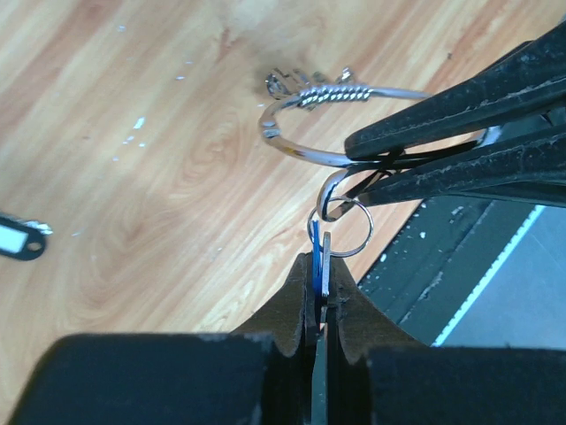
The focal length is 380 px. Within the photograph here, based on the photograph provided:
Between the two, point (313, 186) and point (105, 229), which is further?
point (313, 186)

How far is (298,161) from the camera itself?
288 mm

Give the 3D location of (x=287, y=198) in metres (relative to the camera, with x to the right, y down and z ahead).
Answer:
(0.004, -0.010, 0.292)

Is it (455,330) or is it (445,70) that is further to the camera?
(455,330)

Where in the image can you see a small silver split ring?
[348, 228]

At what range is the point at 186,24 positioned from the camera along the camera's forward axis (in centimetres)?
24.3

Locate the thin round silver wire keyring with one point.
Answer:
[370,232]

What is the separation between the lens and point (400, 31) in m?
0.285

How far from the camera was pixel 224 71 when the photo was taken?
0.256 m

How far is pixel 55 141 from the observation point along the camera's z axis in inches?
9.41

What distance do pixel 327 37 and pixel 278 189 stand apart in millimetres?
114

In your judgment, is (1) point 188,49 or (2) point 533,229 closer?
(1) point 188,49

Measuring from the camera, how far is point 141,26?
0.237 meters

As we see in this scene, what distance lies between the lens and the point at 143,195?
0.261 m

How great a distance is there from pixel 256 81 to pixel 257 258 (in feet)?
0.422

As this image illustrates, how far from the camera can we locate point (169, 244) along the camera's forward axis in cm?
27.4

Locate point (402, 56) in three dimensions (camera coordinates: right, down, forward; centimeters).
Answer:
(9.4, -12.2, 29.1)

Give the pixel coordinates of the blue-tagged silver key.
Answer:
[317,252]

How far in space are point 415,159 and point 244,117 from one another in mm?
189

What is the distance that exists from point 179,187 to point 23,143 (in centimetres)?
8.8
